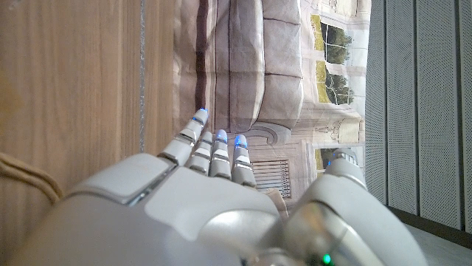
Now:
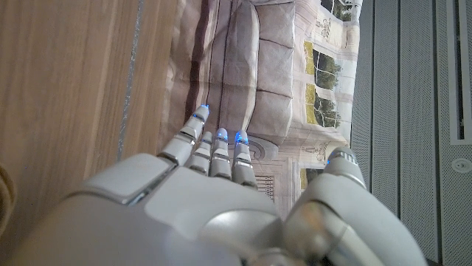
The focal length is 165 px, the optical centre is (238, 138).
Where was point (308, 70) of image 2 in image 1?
[317, 46]
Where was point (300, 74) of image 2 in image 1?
[309, 52]
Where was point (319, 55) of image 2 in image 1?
[328, 27]
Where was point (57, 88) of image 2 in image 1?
[83, 97]
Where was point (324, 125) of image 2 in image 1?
[337, 102]
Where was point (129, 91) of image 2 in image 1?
[142, 91]
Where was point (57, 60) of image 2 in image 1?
[79, 70]
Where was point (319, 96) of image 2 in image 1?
[330, 72]
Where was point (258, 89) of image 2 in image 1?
[266, 73]
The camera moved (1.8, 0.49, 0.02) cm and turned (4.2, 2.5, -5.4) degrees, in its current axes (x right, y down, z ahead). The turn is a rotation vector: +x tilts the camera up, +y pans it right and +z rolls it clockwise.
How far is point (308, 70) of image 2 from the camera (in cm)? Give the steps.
In image 1: (317, 46)
Lens distortion: small, but non-square pixels can throw off triangulation
Depth ≈ 66.0 cm
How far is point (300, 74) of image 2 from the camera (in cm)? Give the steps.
In image 1: (309, 52)
Lens distortion: small, but non-square pixels can throw off triangulation
Depth ≈ 64.0 cm
